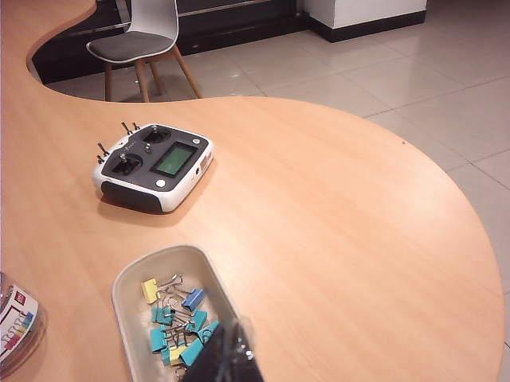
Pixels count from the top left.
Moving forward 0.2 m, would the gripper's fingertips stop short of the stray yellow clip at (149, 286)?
Yes
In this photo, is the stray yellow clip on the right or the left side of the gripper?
left
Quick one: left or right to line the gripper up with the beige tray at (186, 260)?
left
